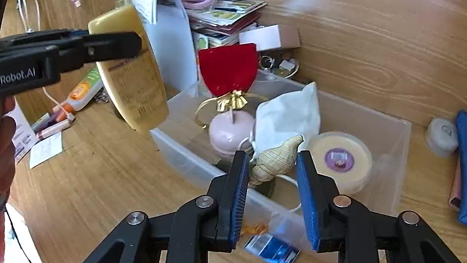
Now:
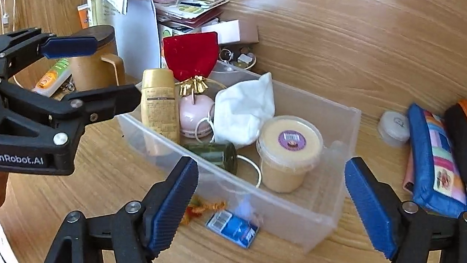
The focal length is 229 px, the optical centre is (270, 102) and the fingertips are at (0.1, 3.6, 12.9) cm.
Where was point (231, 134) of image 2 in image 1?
[274, 153]
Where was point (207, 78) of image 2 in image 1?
[247, 93]
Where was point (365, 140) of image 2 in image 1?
[412, 151]
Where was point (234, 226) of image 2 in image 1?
[275, 248]
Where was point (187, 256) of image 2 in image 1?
out of view
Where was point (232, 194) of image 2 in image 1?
[274, 215]
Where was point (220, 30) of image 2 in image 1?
[259, 38]
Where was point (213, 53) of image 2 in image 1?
[252, 65]
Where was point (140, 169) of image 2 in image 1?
[177, 186]
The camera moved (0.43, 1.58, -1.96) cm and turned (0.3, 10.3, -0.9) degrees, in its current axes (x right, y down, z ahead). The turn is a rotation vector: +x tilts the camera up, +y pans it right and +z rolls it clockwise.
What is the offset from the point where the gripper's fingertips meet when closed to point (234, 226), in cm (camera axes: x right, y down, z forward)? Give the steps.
Match in image 1: (275, 248)
Lens distortion: too large to triangulate
Depth by eye ≈ 20.1 cm
Right of the camera ≈ -3.5 cm
Down from the camera ≈ 12.2 cm
Offset = (right, down, depth) − fingertips = (-3.5, 12.2, 20.1) − (0.1, 3.6, 12.9) = (-3.6, 8.6, 7.2) cm
If I closed now, would that point be between the fingertips? no
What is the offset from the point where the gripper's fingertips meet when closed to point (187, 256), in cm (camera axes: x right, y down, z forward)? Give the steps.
Match in image 1: out of view, so can't triangulate
Depth by eye ≈ 16.9 cm
Right of the camera ≈ -7.8 cm
Down from the camera ≈ 14.5 cm
Offset = (right, down, depth) − fingertips = (-7.8, 14.5, 16.9) − (0.1, 3.6, 12.9) = (-7.9, 10.9, 4.0) cm
If I closed now, would that point be between the fingertips? no
